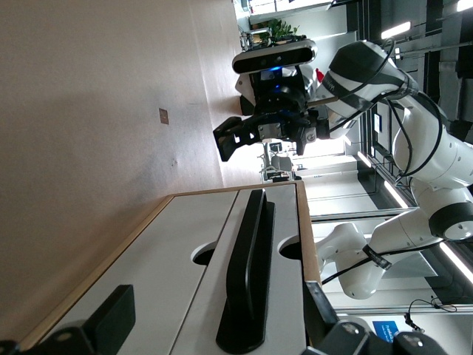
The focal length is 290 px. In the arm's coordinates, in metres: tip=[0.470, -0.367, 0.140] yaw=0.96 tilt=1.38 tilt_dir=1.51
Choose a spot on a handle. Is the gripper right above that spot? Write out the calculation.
Handle: at (248, 281)
Spot straight below the gripper: (11, 297)
Gap right in the image ≈ 0.016 m
Gap up in the image ≈ 0.005 m
Image right, in the arm's axes = (cos(yaw), sin(yaw)) = (cos(0.96), sin(0.96)) = (0.574, 0.819)
Image up, in the arm's axes = (-sin(yaw), cos(yaw)) = (-0.819, 0.574)
Move = gap right * image right + gap up * image up = 0.016 * (0.574, 0.819) + 0.005 * (-0.819, 0.574) = (0.005, 0.016) m
New position = tip + move = (0.470, -0.367) + (0.005, 0.016) = (0.475, -0.351) m
Length of the move = sqrt(0.005^2 + 0.016^2) = 0.017 m
Lined up (within 0.02 m)? 0.017 < 0.02, so yes
